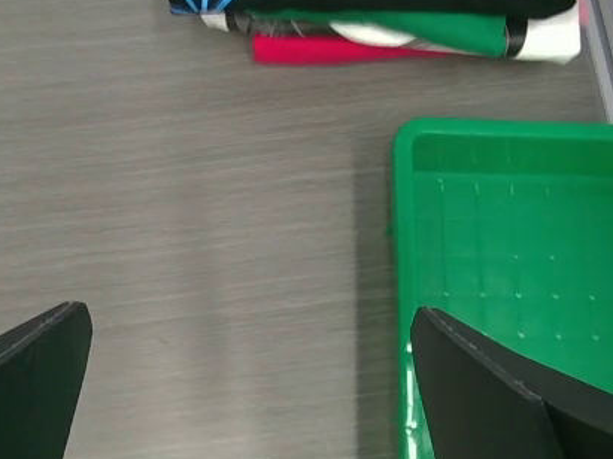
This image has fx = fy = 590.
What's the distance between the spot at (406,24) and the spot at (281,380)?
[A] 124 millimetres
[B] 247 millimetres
[B] 247 millimetres
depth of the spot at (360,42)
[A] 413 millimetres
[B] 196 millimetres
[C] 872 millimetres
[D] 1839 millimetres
[A] 413 millimetres
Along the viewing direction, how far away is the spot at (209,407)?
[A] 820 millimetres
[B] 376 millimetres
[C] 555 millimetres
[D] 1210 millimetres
[B] 376 millimetres
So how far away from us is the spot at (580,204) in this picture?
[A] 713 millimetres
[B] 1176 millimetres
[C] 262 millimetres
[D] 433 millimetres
[D] 433 millimetres
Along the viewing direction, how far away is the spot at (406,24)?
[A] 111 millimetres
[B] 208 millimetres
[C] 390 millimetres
[C] 390 millimetres
